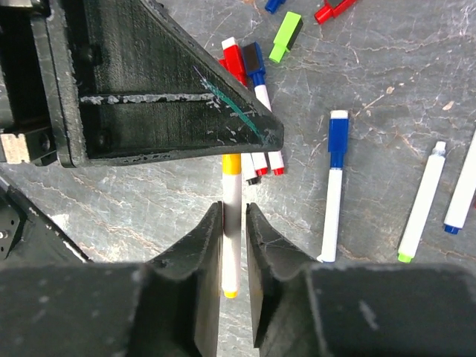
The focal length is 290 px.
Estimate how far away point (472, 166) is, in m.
0.176
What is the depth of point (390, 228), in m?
0.200
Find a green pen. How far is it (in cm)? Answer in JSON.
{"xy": [291, 25], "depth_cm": 21.1}
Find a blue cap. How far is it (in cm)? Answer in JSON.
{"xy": [339, 117], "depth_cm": 20.1}
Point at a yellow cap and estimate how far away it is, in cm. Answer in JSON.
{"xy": [232, 160], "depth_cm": 13.2}
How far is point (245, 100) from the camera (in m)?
0.116
